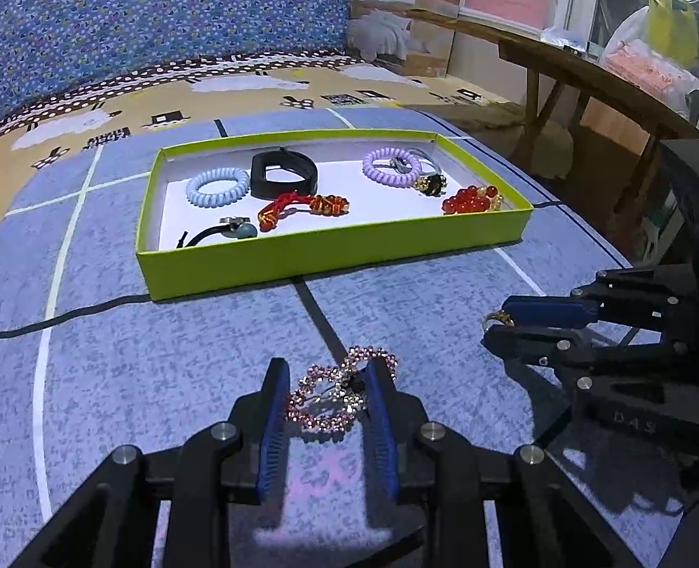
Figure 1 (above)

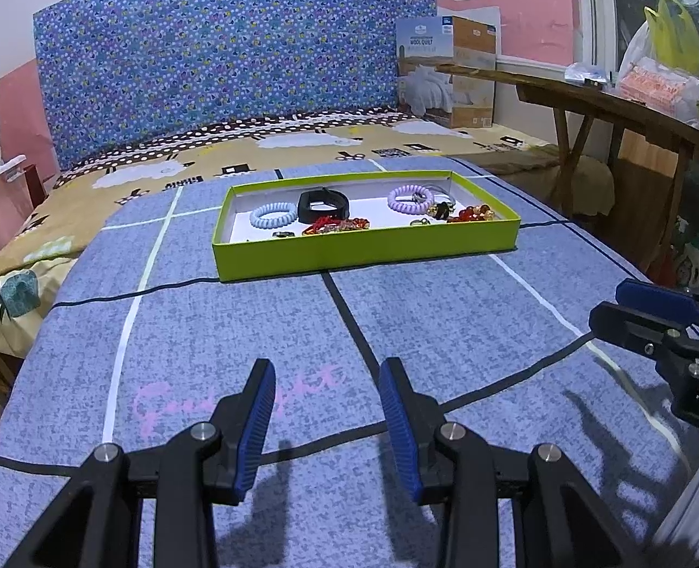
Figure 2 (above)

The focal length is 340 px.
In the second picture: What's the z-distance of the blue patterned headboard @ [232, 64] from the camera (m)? I'd estimate 1.14 metres.
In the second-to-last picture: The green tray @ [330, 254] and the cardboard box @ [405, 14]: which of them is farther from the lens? It's the cardboard box.
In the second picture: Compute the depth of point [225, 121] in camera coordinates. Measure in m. 1.27 metres or so.
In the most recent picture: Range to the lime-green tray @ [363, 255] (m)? The camera is 0.27 metres from the lime-green tray @ [363, 255].
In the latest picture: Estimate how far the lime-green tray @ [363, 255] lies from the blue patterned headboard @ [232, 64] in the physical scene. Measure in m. Roughly 1.36 metres.
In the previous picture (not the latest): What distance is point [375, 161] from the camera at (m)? Around 0.32 metres.
